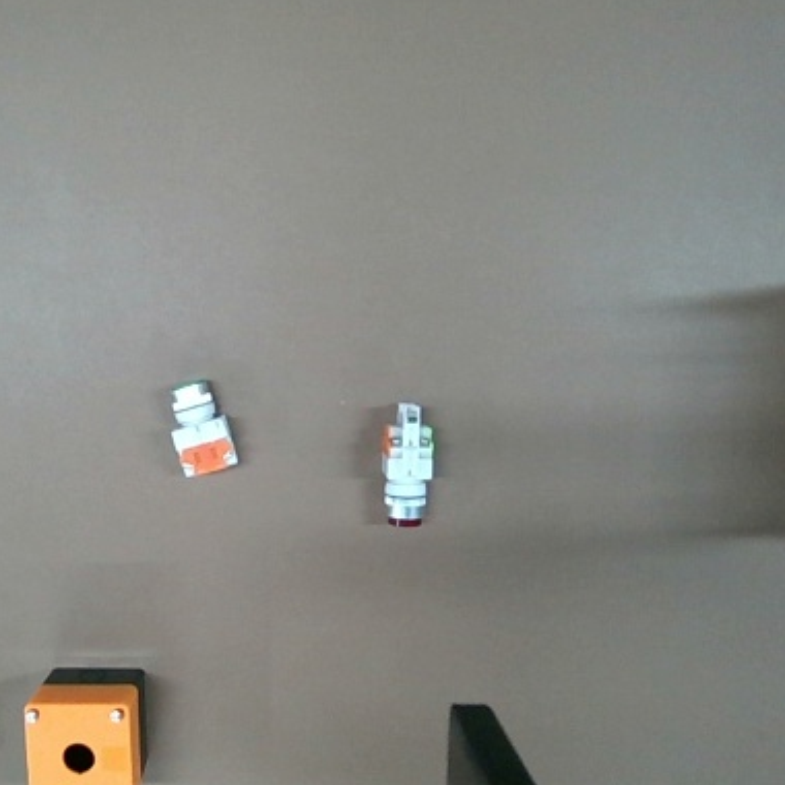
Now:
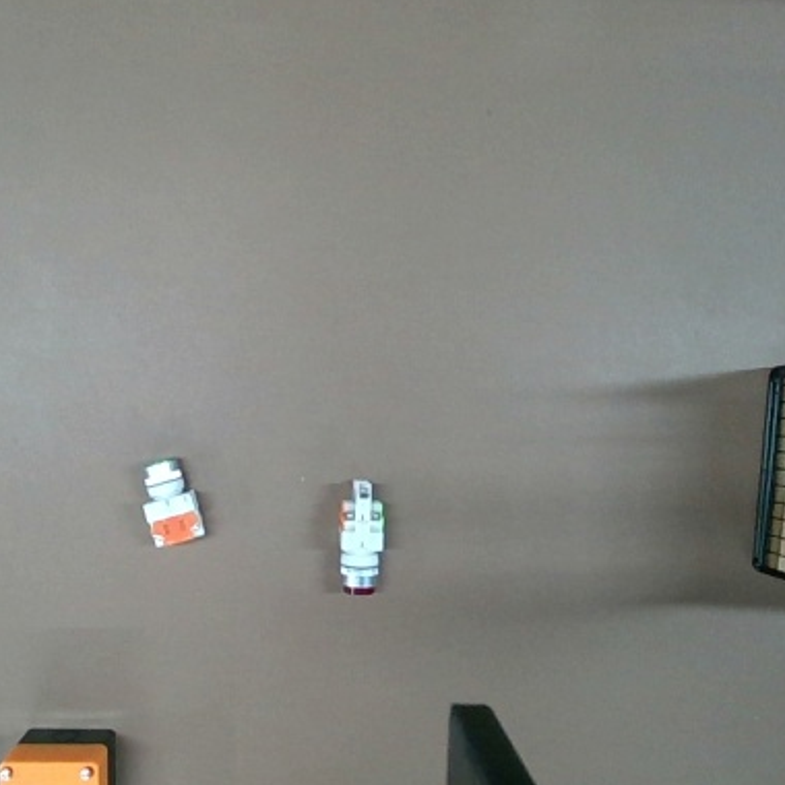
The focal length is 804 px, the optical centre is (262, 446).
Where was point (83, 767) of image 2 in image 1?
[113, 709]
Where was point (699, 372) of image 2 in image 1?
[782, 282]
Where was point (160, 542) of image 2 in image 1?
[190, 471]
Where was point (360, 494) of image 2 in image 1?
[407, 419]
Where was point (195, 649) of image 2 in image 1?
[228, 585]
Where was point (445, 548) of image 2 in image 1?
[497, 476]
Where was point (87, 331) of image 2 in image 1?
[106, 241]
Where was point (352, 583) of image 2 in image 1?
[397, 514]
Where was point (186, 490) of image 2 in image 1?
[218, 415]
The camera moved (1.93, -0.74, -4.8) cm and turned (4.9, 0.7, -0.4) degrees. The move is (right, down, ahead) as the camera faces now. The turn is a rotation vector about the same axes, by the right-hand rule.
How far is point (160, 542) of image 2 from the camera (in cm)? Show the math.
Same point in image 1: (190, 471)
Lens distortion: small
Without the rotation = (190, 471) rotated by (-4.9, -0.7, 0.4) degrees = (179, 540)
Disparity in x = 179 − 160 = 19 px
Pixels from centre = 179 − 262 = -83 px
Depth = (focal length × move right − pixels from centre × move ahead) / disparity = (804 × 1.93 − (-83) × (-4.8)) / 19 = (1551.72 − 398.4) / 19 = 1153.32 / 19 = 60.7 cm
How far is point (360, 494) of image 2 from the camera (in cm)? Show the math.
Same point in image 1: (407, 419)
Lens distortion: small
Without the rotation = (407, 419) rotated by (-4.9, -0.7, 0.4) degrees = (397, 489)
Disparity in x = 397 − 360 = 37 px
Pixels from centre = 397 − 262 = 135 px
Depth = (focal length × move right − pixels from centre × move ahead) / disparity = (804 × 1.93 − 135 × (-4.8)) / 37 = (1551.72 − (-648)) / 37 = 2199.72 / 37 = 59.5 cm
